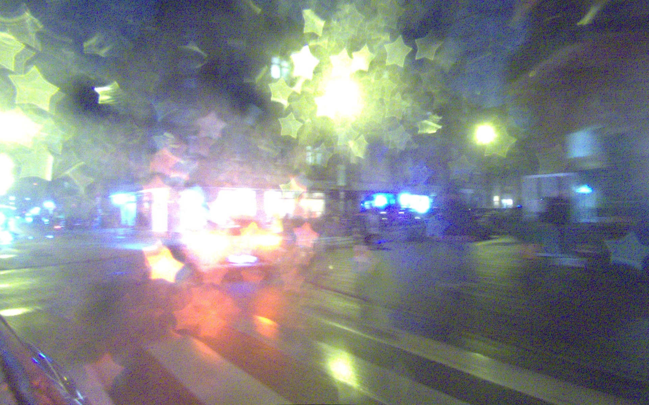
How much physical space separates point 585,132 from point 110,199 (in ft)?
137

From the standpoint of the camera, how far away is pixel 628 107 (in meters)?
6.52

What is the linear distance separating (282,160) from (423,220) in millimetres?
14108

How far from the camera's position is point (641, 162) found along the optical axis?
20.6ft

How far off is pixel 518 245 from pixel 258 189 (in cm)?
1995

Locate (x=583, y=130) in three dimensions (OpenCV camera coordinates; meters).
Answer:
(6.32, -1.65, 8.07)

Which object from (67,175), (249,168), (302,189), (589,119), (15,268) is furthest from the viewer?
(67,175)

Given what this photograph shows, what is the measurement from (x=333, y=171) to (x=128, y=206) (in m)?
19.3

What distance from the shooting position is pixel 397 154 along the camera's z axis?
129 ft

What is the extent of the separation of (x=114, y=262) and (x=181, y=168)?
14161 millimetres

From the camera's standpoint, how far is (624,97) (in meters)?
6.53

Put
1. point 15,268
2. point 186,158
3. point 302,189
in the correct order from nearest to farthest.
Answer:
point 15,268 → point 186,158 → point 302,189

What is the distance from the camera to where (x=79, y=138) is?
51.2 metres

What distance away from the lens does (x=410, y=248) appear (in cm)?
1335

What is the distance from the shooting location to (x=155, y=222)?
26.4 m

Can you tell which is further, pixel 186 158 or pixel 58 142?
pixel 58 142

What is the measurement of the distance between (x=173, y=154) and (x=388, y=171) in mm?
23290

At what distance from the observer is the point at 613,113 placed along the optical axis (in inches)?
273

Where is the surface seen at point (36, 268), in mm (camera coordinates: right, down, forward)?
(-7490, 1741, 8934)

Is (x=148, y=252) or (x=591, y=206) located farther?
(x=148, y=252)

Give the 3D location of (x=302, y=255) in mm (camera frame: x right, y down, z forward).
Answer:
(-630, 1991, 12646)

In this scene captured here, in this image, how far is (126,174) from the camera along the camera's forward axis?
105ft

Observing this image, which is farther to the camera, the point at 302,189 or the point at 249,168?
the point at 302,189
